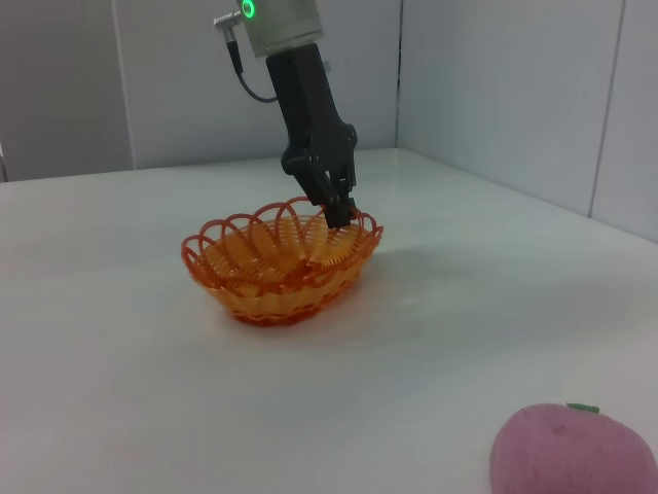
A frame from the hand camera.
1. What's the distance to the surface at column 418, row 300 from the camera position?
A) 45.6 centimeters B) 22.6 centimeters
A
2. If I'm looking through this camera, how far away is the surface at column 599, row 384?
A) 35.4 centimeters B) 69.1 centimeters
A
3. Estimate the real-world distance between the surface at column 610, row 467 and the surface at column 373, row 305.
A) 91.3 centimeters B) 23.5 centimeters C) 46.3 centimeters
B
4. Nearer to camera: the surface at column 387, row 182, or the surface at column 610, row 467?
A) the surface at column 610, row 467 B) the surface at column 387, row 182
A
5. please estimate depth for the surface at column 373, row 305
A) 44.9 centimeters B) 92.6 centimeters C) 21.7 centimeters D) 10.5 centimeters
A
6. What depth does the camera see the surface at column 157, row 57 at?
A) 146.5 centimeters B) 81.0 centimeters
B
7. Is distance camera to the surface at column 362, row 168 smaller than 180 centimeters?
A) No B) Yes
B
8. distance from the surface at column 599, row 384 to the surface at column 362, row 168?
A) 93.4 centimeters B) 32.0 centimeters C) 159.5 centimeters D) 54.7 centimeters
D
